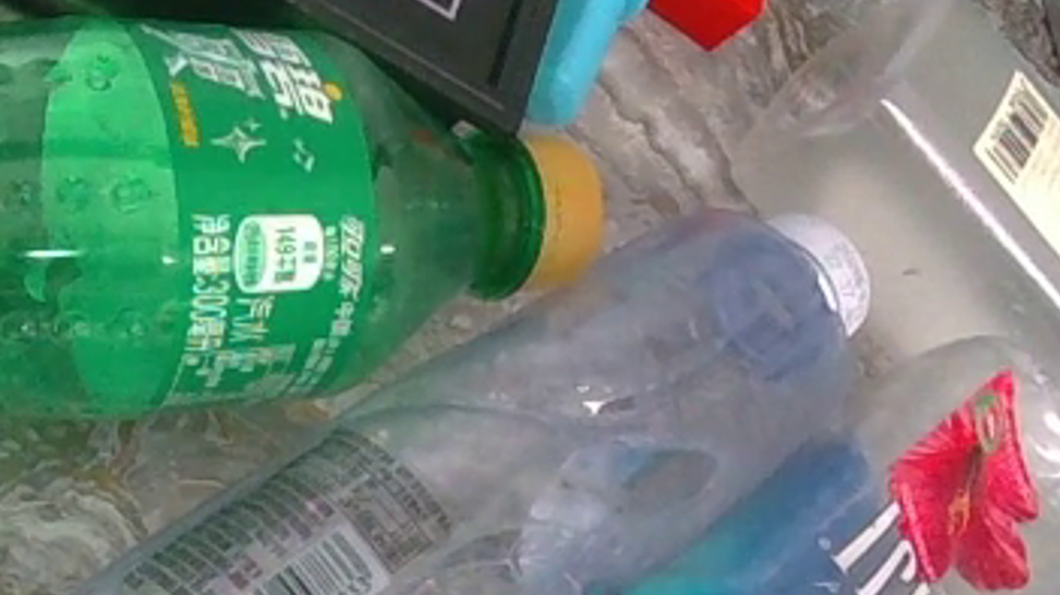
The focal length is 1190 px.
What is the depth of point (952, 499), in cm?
23.7
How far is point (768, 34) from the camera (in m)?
0.32
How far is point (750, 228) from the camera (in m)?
0.23
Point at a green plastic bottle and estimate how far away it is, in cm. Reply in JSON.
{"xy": [4, 237], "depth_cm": 15.0}
